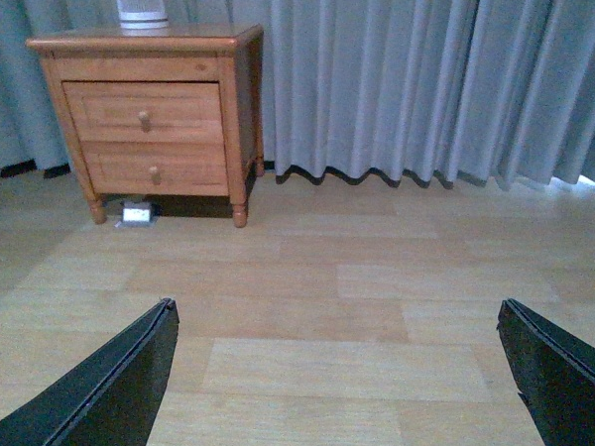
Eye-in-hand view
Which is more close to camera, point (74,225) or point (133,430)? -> Point (133,430).
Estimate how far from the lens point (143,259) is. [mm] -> Approximately 1000 millimeters.
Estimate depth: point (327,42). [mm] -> Approximately 1045 millimeters.
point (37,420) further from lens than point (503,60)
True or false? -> False.
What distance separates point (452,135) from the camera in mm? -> Approximately 1166 millimeters.
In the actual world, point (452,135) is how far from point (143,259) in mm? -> Approximately 936 millimeters.
